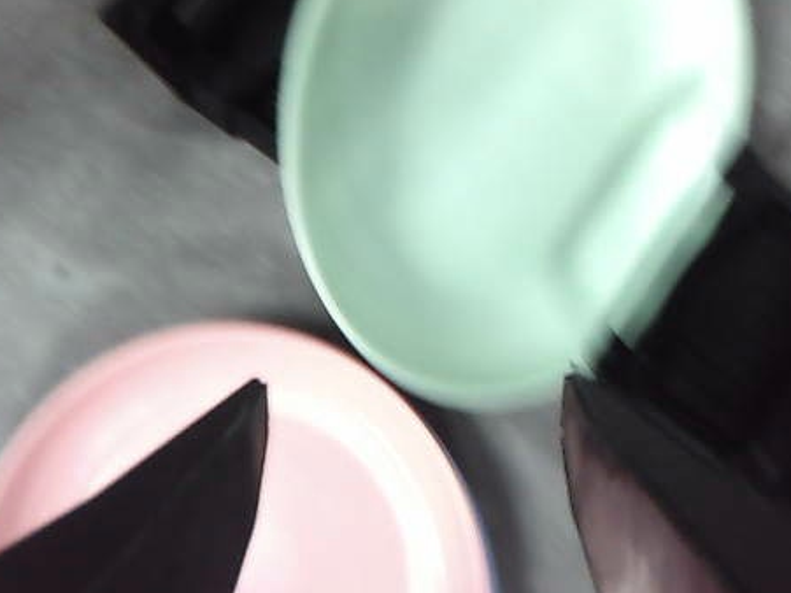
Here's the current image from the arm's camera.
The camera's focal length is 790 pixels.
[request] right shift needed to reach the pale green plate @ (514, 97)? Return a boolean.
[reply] true
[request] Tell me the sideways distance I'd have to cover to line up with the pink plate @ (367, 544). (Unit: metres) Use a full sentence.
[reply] The sideways correction needed to align the end effector with the pink plate @ (367, 544) is 0.018 m to the left.
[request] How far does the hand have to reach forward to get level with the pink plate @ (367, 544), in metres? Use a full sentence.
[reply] In the gripper's forward direction, the gap from the tips to the pink plate @ (367, 544) measures 0.147 m.
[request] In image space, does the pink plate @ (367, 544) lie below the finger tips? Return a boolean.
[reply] True.
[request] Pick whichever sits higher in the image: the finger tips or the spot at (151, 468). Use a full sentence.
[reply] The finger tips are higher in the image.
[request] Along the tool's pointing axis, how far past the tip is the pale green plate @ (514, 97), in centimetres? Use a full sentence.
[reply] For the fingertips to be even with the pale green plate @ (514, 97), the arm must advance 18.2 cm.
